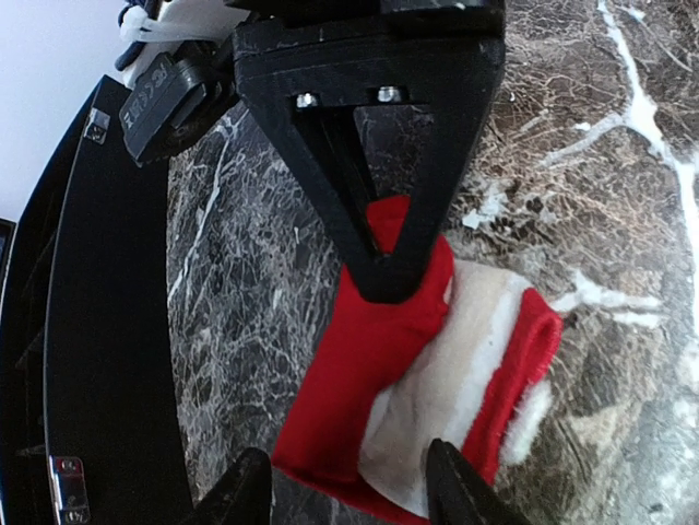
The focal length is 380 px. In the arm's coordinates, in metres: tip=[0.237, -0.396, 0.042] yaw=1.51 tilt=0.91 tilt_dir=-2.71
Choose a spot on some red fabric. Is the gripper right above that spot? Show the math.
Red fabric: at (319, 442)
Going straight down, the gripper lands at: (373, 455)
Offset right in the image ≈ -0.012 m
Offset up in the image ≈ 0.005 m
Image right, in the arm's axes = (cos(yaw), sin(yaw)) = (cos(1.51), sin(1.51)) = (0.061, 0.998)
Image up, in the arm's axes = (-sin(yaw), cos(yaw)) = (-0.998, 0.061)
Move = offset right × image right + offset up × image up = -0.012 × (0.061, 0.998) + 0.005 × (-0.998, 0.061) = (-0.006, -0.012) m
Goal = tip + move = (0.237, -0.396) + (-0.006, -0.012) = (0.231, -0.408) m
Length of the move = √((-0.006)² + (-0.012)²) = 0.013 m
Lined up (within 0.02 m)? 0.013 < 0.02, so yes
